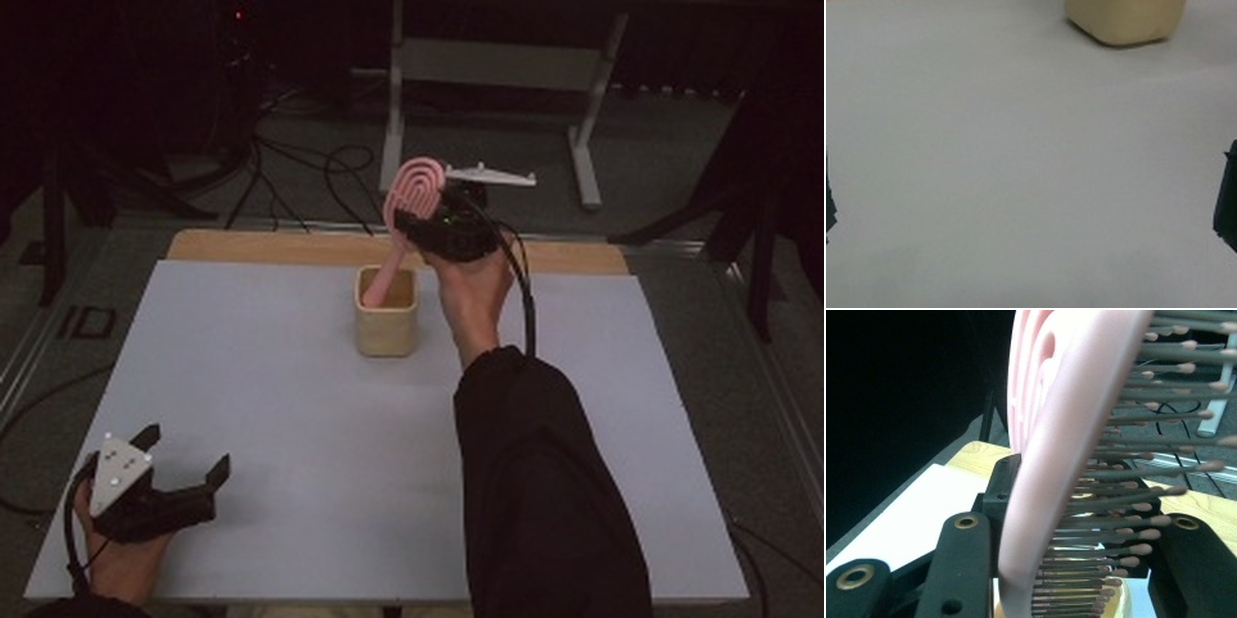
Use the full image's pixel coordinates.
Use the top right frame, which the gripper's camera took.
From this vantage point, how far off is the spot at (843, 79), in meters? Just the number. 0.263
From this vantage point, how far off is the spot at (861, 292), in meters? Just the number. 0.152
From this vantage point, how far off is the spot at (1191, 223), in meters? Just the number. 0.202
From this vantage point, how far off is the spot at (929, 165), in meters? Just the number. 0.210
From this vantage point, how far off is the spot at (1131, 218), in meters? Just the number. 0.199
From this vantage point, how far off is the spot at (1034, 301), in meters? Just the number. 0.160
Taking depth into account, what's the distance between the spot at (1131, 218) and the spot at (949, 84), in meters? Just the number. 0.151
